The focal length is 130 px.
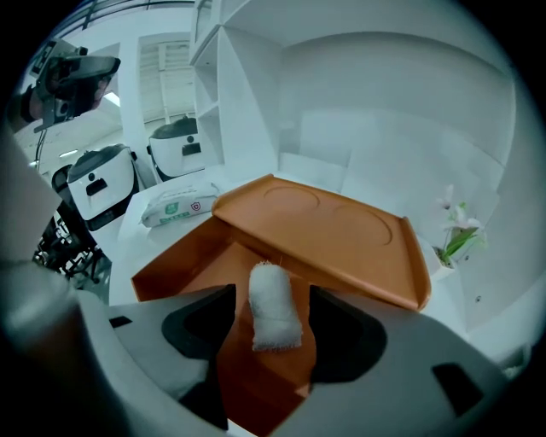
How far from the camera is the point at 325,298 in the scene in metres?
0.07

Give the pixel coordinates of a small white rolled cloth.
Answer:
(273, 305)

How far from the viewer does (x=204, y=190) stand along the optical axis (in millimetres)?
261

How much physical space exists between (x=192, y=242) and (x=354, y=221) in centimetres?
20.0

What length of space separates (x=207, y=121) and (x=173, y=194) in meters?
0.43

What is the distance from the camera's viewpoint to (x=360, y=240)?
0.12 m

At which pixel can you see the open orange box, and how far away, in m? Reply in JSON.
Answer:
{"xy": [181, 255], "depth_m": 0.126}

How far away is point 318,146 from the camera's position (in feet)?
1.42

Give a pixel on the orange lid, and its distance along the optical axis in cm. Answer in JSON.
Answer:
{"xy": [333, 226], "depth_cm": 13.8}

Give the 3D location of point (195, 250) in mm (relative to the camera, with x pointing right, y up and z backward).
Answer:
(-98, -38, -142)

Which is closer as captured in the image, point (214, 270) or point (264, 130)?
point (214, 270)

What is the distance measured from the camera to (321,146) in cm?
42.5

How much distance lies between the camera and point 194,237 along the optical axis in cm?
13.8

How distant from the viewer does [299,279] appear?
14.5cm

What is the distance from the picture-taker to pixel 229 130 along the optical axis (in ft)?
1.06

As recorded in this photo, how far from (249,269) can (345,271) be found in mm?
111

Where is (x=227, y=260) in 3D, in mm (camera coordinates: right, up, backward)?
(-65, -55, -163)

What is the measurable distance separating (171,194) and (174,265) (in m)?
0.21

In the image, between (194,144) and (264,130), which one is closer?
(264,130)

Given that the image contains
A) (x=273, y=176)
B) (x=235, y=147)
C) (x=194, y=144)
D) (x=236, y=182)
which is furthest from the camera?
(x=194, y=144)
